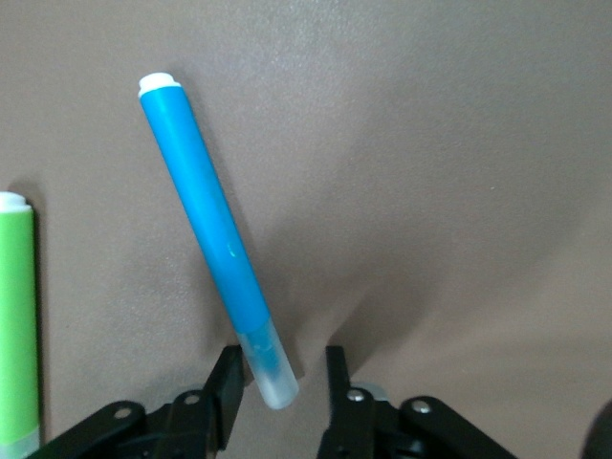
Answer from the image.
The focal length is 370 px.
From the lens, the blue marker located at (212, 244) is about 0.13 meters away.
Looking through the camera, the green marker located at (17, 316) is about 0.14 meters away.
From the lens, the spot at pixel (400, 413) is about 0.11 meters away.
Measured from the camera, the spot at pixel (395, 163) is 0.14 meters away.
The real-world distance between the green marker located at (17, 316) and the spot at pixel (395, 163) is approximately 0.15 meters.
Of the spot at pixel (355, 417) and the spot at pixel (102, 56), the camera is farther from the spot at pixel (102, 56).
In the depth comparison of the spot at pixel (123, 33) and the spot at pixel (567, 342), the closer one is the spot at pixel (123, 33).
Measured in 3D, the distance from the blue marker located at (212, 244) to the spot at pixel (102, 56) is 0.08 meters.
